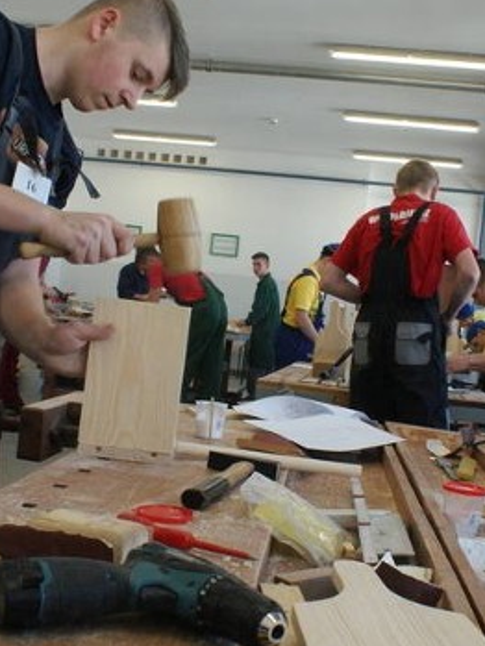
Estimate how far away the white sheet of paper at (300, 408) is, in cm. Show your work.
Opposite edges: (235, 412), (361, 413)
Physical size ≈ 33.3 cm
Size in pixels = √((361 - 235)² + (413 - 412)²) = 126 px
Focal length ≈ 830 px
Distance from the camera = focal length × physical size / size in pixels = 830 × 33.3 / 126 = 219.4 cm
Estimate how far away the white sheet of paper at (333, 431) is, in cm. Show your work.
Opposite edges: (249, 422), (400, 439)
Physical size ≈ 34.6 cm
Size in pixels = √((400 - 249)² + (439 - 422)²) = 152 px
Distance from the camera = focal length × physical size / size in pixels = 830 × 34.6 / 152 = 188.9 cm
